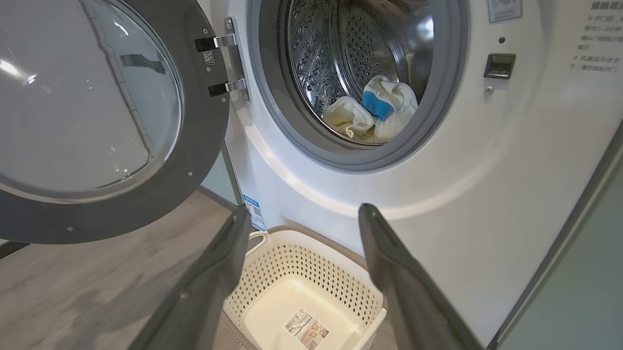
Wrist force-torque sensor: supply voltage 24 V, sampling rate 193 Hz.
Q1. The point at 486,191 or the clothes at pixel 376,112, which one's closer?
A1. the point at 486,191

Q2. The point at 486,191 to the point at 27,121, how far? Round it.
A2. 57 centimetres

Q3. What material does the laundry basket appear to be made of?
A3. Plastic.

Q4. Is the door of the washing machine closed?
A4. No, it is open.

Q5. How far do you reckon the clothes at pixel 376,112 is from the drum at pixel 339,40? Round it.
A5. 25 centimetres

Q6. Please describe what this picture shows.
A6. Two dark gripper fingers are positioned over a cream-coloured basket in front of an open white front-loading washing machine with a few pieces of fabric inside.

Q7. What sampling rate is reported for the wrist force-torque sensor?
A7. 193 Hz.

